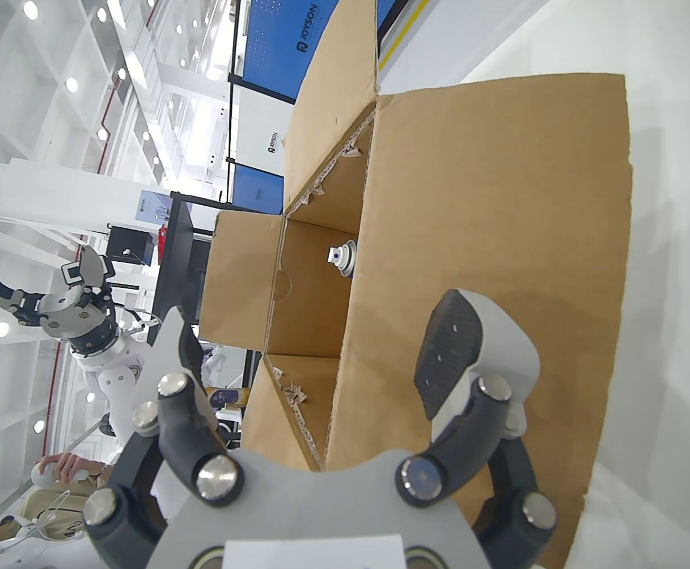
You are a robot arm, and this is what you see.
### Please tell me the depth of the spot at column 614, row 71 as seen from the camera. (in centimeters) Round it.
17 centimeters.

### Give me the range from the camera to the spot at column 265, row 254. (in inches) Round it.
18 inches.

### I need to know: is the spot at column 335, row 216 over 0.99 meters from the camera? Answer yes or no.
No.

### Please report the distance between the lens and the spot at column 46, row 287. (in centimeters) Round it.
381 centimeters.

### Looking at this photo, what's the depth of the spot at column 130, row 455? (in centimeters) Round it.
7 centimeters.

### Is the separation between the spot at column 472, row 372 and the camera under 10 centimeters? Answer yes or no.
Yes.

